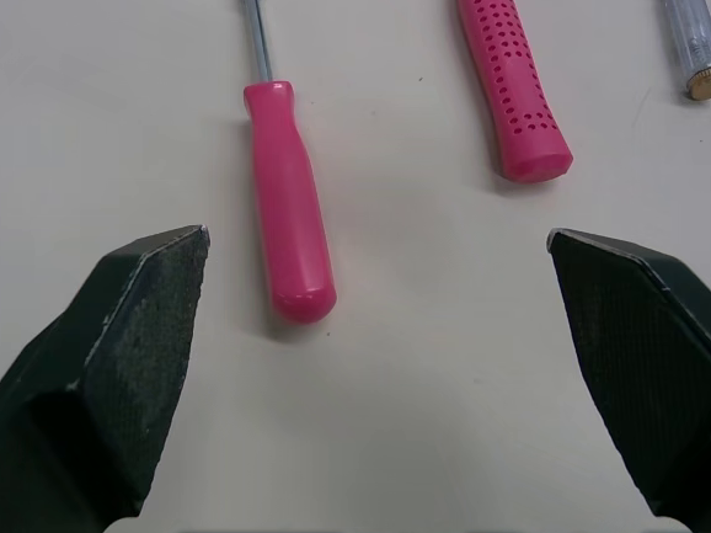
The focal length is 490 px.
[request] Which is farther from the spot the photo was taken from, the surface at (677, 11) or the surface at (469, 156)?
[reply] surface at (677, 11)
[request] How much extra depth does the surface at (679, 38) have over the surface at (345, 219) in centimeters? Digits only.
[reply] 3.6
[request] Work out how far the surface at (588, 288) is from the camera's viewpoint. Answer in centimeters. Digits only.
[reply] 8.4
[request] Measure the surface at (677, 11) to the surface at (679, 38), straight line. Answer in centimeters. Digits only.
[reply] 1.8
[request] Let me check the distance from the surface at (345, 219) to the surface at (295, 355). Answer in centimeters. Digits only.
[reply] 5.2
[request] How much distance lies between the surface at (588, 288) and the surface at (469, 156), point to point in centimeters? Digits only.
[reply] 11.3
[request] How far into the scene is the surface at (295, 355), counting from the camera in centimeters? Digits only.
[reply] 15.3
